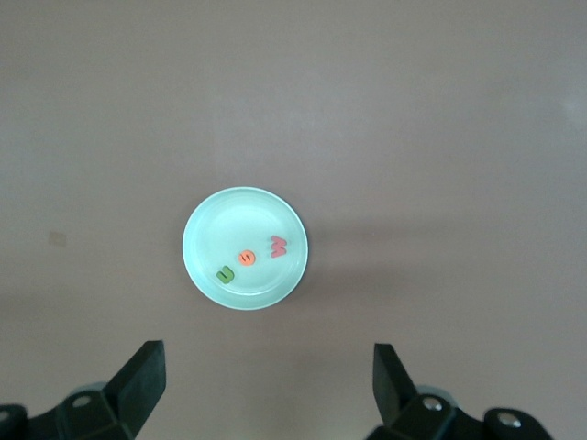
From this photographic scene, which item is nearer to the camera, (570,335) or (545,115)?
(545,115)

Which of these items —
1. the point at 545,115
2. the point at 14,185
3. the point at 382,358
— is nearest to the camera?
the point at 382,358

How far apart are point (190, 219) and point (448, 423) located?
1.649ft

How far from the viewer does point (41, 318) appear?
0.61 m

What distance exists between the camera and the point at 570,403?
0.60m

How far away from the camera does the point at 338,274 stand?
0.58m

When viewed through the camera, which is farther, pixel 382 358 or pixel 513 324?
pixel 513 324

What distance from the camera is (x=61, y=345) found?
62.0 cm

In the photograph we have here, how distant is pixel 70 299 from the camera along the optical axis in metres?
0.61

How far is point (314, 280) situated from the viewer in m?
0.59

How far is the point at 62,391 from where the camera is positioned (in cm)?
63.2

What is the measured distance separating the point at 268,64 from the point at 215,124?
123 mm

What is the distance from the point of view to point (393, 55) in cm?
53.3

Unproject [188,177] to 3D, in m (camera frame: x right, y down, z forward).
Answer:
(-0.173, -0.071, 0.570)

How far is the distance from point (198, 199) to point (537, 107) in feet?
1.79

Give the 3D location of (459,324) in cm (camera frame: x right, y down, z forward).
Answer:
(27.3, 17.3, 58.8)

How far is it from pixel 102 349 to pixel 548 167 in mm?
801
